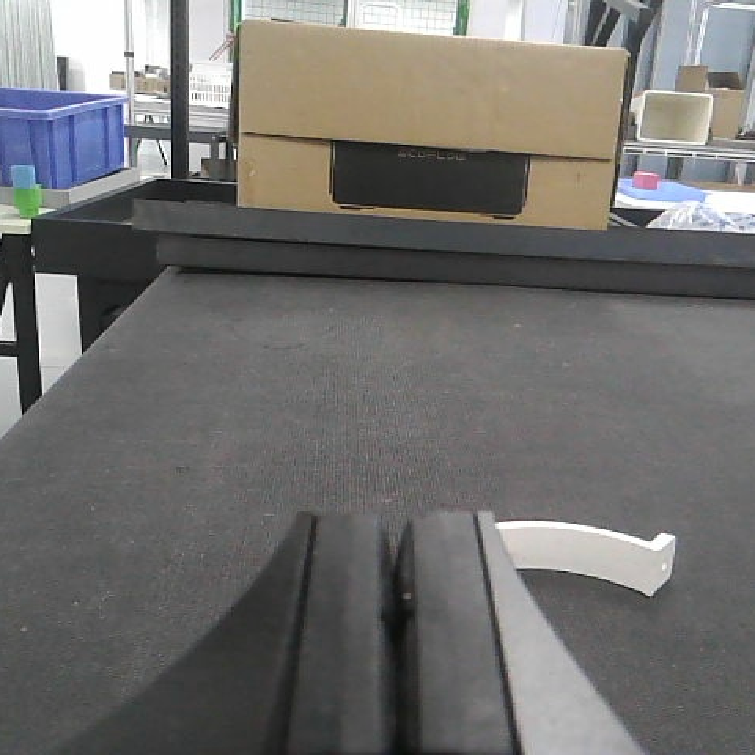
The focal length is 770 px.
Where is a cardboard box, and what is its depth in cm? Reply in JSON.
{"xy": [430, 125], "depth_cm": 90.6}
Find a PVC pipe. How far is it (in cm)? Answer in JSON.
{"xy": [587, 551], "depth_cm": 38.9}
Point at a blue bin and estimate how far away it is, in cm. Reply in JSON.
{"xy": [10, 132], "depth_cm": 135.8}
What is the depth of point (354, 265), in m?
0.93
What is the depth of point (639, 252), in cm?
93.8
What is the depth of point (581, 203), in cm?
94.4
